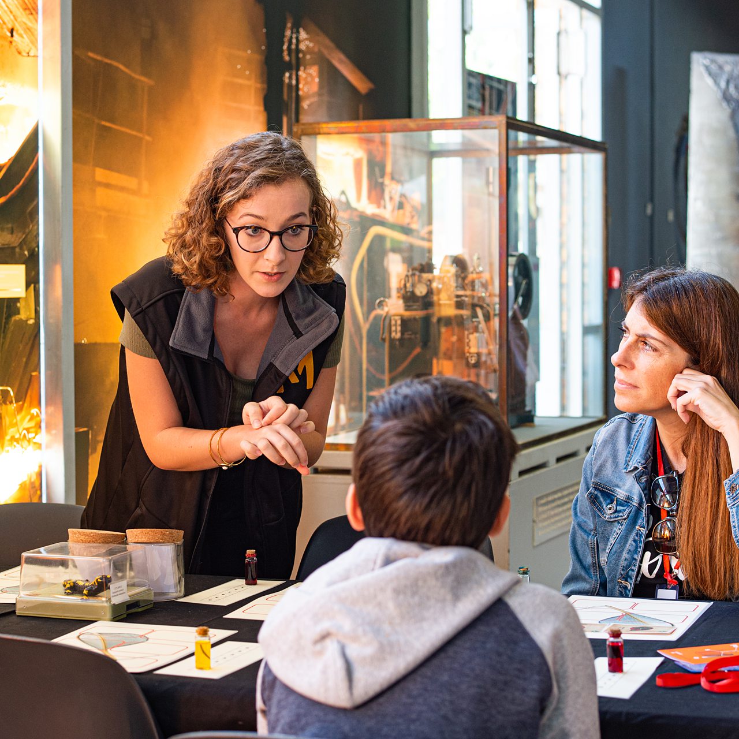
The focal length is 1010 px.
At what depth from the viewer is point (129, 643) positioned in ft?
5.41

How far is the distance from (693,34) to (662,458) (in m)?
6.13

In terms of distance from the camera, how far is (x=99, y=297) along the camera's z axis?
3.40 meters

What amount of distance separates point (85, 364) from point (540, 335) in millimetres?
2089

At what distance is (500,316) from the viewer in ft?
13.2

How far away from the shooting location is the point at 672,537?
7.02 feet

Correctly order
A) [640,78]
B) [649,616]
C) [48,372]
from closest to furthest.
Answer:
[649,616]
[48,372]
[640,78]

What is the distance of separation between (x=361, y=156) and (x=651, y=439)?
218 centimetres

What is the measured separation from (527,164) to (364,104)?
3.66 feet

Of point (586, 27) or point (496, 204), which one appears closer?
point (496, 204)

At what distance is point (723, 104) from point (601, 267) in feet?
10.1

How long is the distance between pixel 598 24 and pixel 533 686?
6.36 meters

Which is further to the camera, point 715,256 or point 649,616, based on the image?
point 715,256

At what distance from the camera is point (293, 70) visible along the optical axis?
4.46 meters

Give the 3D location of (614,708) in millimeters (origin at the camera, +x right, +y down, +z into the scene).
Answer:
(324, 448, 1336)

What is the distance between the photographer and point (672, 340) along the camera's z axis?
2242 mm

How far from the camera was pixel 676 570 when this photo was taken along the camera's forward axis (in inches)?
83.9

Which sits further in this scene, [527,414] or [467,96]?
[467,96]

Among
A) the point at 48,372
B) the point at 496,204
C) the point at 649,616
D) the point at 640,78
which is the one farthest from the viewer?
the point at 640,78

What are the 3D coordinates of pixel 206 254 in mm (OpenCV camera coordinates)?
(-359, -252, 2223)

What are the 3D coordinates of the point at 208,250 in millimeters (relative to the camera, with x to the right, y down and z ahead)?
(-355, -261, 2219)

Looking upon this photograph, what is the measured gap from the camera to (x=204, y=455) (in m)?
2.11

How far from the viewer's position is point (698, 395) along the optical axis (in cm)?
212
